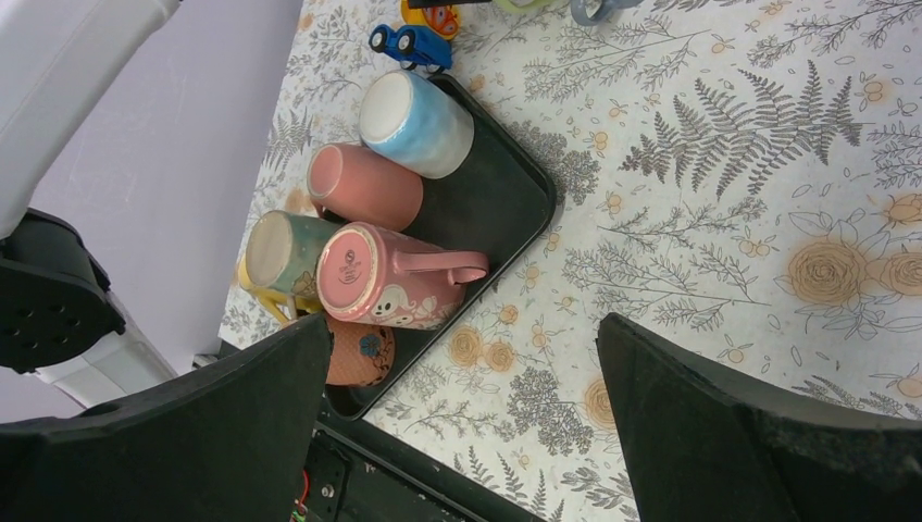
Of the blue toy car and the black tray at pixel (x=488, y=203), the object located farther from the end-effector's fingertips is the blue toy car.
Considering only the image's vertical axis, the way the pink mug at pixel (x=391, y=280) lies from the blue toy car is down.
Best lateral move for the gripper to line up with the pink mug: left.
